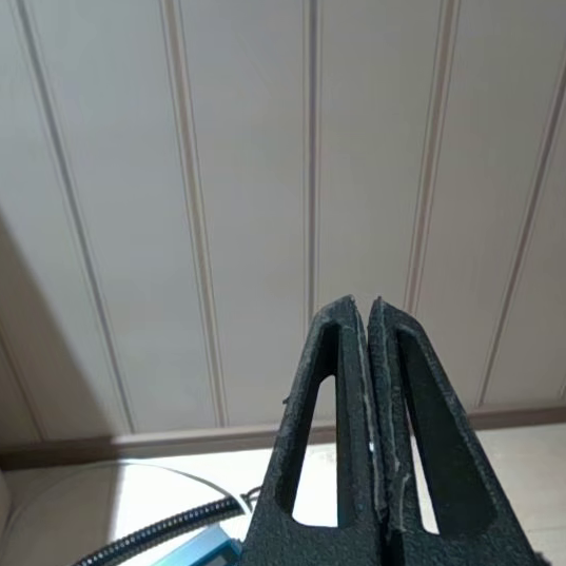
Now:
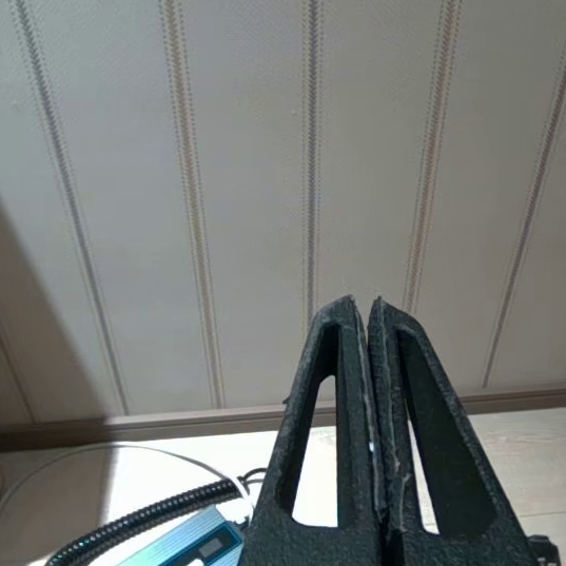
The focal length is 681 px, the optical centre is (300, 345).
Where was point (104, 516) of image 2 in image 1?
[112, 534]
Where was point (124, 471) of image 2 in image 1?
[131, 489]
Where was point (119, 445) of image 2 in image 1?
[126, 462]
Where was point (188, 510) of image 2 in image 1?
[193, 527]
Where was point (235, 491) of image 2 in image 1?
[238, 509]
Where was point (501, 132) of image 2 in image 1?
[493, 167]
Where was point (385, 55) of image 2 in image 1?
[381, 97]
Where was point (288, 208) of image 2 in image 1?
[288, 239]
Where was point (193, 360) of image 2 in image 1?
[197, 382]
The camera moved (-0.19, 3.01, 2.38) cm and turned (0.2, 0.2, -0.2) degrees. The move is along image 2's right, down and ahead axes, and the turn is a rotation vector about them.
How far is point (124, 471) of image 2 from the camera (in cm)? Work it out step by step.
Match in image 1: (131, 489)
Lens distortion: small
Without the rotation = (131, 489) rotated by (-0.2, -0.2, 0.2) degrees = (128, 491)
Parallax in y = 491 − 471 = 20 px
Pixels from centre = 491 − 345 = 146 px
Depth = (focal length × move down − pixels from centre × move ahead) ÷ parallax = (681 × 3.01 − 146 × 2.38) ÷ 20 = (2049.81 − 347.48) ÷ 20 = 1702.33 ÷ 20 = 85.1 cm
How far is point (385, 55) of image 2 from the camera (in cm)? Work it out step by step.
Match in image 1: (381, 97)
Lens distortion: small
Without the rotation = (381, 97) rotated by (-0.2, -0.2, 0.2) degrees = (379, 100)
Parallax in y = 100 − 55 = 45 px
Pixels from centre = 100 − 345 = -245 px
Depth = (focal length × move down − pixels from centre × move ahead) ÷ parallax = (681 × 3.01 − (-245) × 2.38) ÷ 45 = (2049.81 − (-583.1)) ÷ 45 = 2632.91 ÷ 45 = 58.5 cm
